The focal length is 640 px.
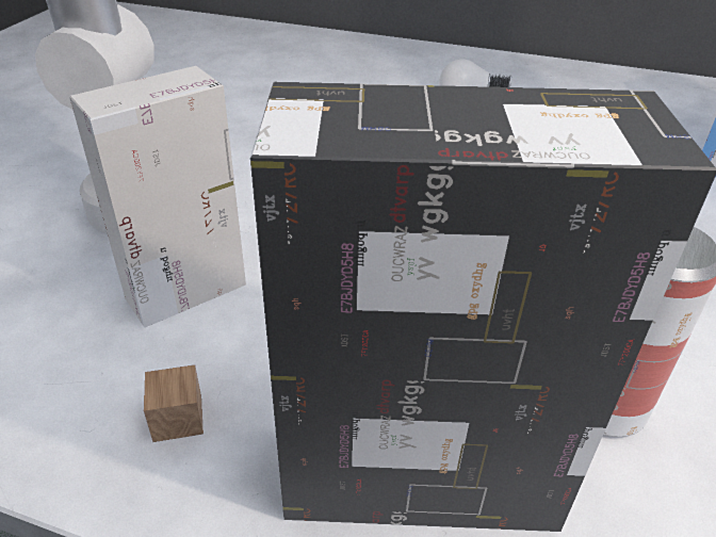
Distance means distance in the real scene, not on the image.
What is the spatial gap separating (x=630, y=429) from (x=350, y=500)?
0.593ft

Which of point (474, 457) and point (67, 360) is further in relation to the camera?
point (67, 360)

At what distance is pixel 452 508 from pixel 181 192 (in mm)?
258

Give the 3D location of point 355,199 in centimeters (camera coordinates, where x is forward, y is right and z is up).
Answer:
(22.0, -0.1, 2.4)

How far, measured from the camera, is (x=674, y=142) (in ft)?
0.73

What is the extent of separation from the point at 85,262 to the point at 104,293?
4.7cm

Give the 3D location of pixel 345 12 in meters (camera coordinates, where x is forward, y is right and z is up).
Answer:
(0.949, -0.018, 0.379)

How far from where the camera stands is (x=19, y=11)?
37.92 inches

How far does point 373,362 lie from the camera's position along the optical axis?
27.2cm

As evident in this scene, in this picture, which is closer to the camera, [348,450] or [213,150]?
[348,450]

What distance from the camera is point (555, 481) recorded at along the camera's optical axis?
32.3cm

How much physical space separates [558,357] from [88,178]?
44.9cm

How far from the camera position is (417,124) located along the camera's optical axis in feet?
0.75

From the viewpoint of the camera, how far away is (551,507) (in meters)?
0.34

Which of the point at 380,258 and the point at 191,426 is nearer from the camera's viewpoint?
the point at 380,258

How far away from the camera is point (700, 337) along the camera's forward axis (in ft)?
1.56

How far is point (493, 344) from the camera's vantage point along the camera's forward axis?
263mm
